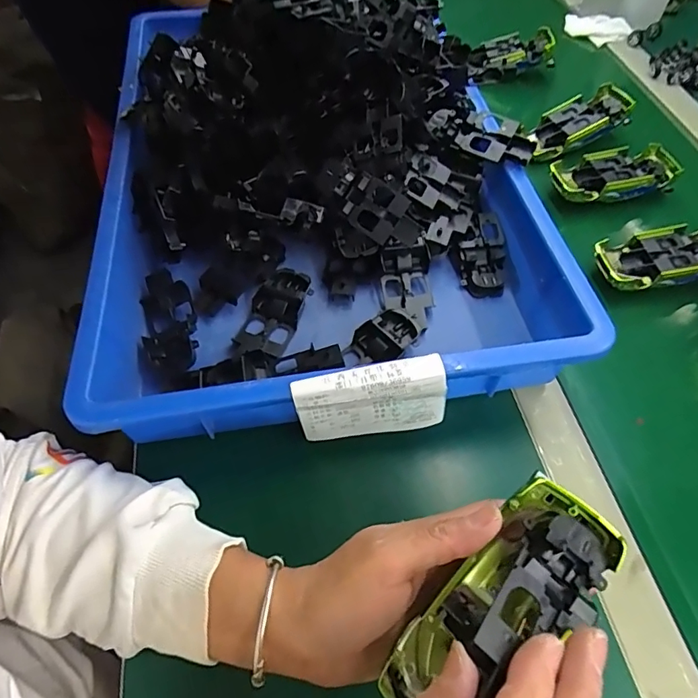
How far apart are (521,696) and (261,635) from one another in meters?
0.125

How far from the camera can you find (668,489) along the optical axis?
1.234 feet

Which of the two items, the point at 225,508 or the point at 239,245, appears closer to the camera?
the point at 225,508

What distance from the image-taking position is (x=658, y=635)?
1.006 ft

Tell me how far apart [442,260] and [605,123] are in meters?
0.291

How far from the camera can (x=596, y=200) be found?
0.521 m

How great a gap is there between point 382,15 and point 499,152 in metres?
0.180

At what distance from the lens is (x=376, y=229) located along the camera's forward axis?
1.367ft

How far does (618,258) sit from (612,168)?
120mm

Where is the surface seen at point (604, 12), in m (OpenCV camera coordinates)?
(0.392, -0.518, 0.746)

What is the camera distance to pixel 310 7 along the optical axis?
1.327ft

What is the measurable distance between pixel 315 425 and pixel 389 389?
2.43 inches

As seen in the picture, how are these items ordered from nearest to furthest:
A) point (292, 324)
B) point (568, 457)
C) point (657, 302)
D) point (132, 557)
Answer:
point (132, 557) → point (568, 457) → point (292, 324) → point (657, 302)

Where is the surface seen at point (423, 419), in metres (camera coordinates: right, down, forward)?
(0.053, 0.050, 0.349)

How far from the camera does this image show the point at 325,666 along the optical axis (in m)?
0.237

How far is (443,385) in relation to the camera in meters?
0.324

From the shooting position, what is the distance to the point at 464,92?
503 mm

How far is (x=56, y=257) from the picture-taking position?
1.498 m

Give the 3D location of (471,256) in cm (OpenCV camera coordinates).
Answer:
(11.2, -8.5, 44.7)

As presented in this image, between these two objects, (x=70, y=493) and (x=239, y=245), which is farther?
(x=239, y=245)

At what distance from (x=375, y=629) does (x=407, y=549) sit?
0.041m

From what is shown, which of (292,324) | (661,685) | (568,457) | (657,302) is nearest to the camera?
(661,685)
